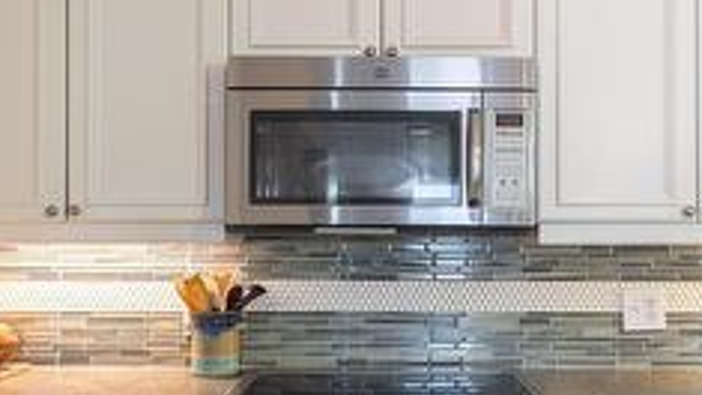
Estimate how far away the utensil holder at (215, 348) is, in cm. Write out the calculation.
Edge pixels: (215, 311), (215, 377)
Actual size ≈ 18.8 cm
Apparent size = 377 - 311 = 66 px
Focal length ≈ 770 px
Distance from the camera = focal length × actual size / apparent size = 770 × 18.8 / 66 = 219.3 cm
